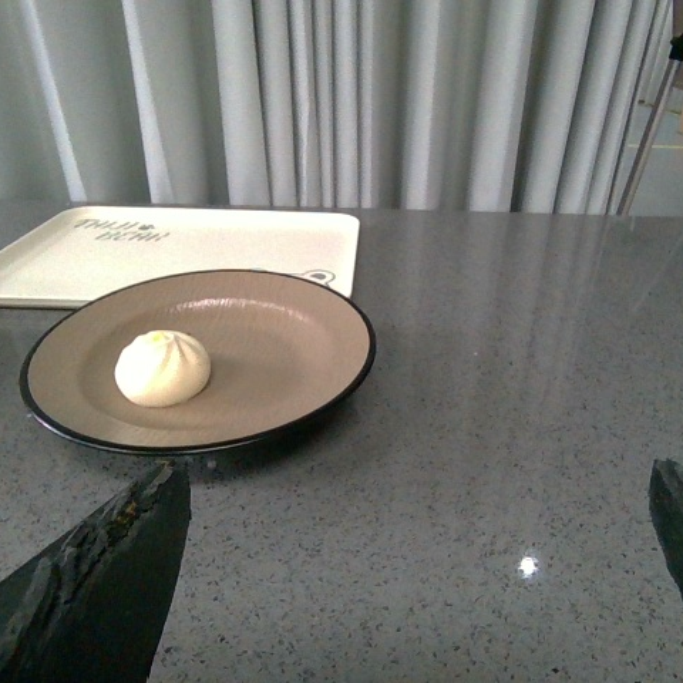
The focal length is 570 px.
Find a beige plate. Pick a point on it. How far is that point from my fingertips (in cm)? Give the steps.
Where the fingertips would meet: pixel (406, 475), depth: about 10.0 cm
Beige plate: pixel (290, 345), depth: about 42.3 cm
Forward = object depth - fingertip depth = 42.3 - 10.0 = 32.3 cm
Right of the fingertips: about -6.1 cm
Down from the fingertips: about -2.5 cm
Distance = sqrt(forward^2 + right^2 + down^2) = sqrt(32.3^2 + (-6.1)^2 + (-2.5)^2) = 33.0 cm
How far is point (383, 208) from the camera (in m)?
0.823
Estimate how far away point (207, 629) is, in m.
0.252
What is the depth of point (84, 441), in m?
0.290
